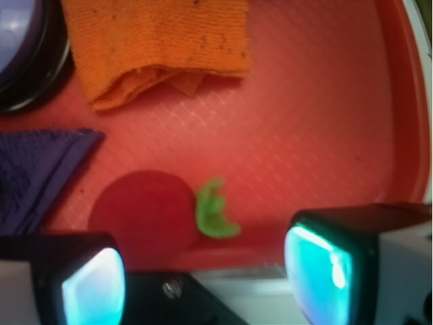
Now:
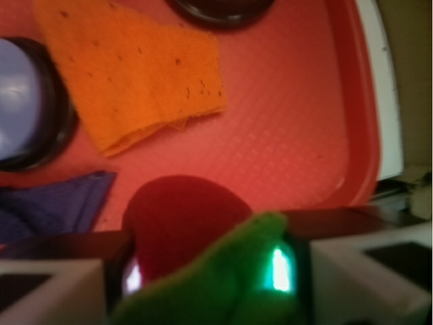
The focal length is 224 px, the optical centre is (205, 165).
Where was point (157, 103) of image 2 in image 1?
[161, 41]
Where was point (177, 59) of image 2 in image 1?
[196, 1]
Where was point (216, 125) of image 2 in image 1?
[234, 97]
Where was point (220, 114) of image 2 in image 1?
[240, 83]
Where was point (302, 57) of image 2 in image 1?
[347, 37]
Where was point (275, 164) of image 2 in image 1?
[300, 158]
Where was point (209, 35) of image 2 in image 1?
out of view
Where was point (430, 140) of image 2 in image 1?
out of view
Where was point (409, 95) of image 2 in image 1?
out of view
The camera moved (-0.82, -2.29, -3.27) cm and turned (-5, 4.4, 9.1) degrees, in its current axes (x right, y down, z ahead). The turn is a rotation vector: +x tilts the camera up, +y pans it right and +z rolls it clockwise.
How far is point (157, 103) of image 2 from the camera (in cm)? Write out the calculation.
In image 1: (161, 41)
Lens distortion: small
Without the rotation = (161, 41) rotated by (5, -4.4, -9.1) degrees = (118, 22)
Shift in y = 22 - 103 = -81 px
Pixels from centre = 22 - 165 = -143 px
Depth = (focal length · move down - pixels from centre · move ahead) / shift = (224 · (-2.29) - (-143) · (-3.27)) / (-81) = (-512.96 - 467.61) / (-81) = -980.57 / (-81) = 12.1 cm
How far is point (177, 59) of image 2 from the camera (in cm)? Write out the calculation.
In image 1: (196, 1)
Lens distortion: too large to triangulate
Depth by eye ≈ 12.3 cm
